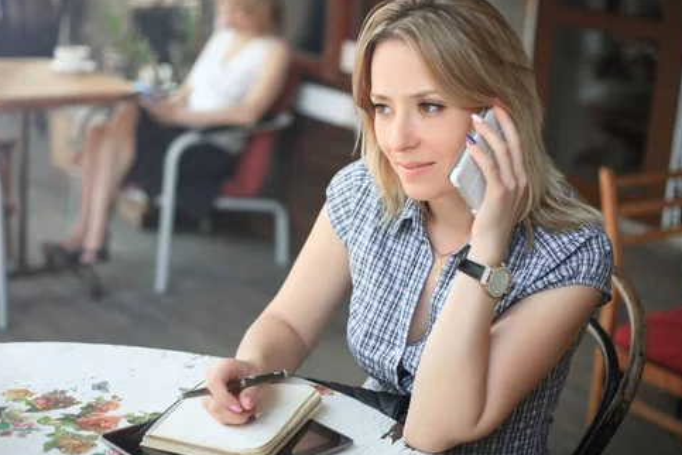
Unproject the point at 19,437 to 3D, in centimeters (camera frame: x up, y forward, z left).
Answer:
(-23, 114, 35)

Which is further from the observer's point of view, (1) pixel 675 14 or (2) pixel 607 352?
(1) pixel 675 14

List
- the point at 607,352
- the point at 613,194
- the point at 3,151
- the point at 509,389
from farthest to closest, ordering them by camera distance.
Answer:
1. the point at 3,151
2. the point at 613,194
3. the point at 607,352
4. the point at 509,389

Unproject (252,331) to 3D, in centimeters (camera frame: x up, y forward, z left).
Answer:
(-14, 146, 12)

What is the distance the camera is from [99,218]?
147 inches

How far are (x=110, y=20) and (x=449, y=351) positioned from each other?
9.21 feet

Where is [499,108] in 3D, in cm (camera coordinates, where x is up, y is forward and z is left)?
(14, 126, -19)

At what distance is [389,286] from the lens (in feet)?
4.74

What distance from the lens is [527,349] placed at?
1.23 metres

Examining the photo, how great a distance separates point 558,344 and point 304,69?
2837mm

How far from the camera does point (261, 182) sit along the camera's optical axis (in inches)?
154

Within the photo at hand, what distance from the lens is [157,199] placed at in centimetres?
365

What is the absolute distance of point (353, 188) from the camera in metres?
1.53

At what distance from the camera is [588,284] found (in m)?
1.27

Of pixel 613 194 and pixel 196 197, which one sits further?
pixel 196 197

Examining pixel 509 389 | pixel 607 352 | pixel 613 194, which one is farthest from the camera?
pixel 613 194

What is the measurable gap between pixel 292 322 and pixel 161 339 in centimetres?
177

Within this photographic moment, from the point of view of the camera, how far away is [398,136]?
1.27 metres

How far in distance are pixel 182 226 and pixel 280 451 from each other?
3.19 m

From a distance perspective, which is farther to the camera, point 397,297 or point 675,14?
point 675,14

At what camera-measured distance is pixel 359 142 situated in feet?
5.02

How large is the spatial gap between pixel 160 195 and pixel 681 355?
1968 mm

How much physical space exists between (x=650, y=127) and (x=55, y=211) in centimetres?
229
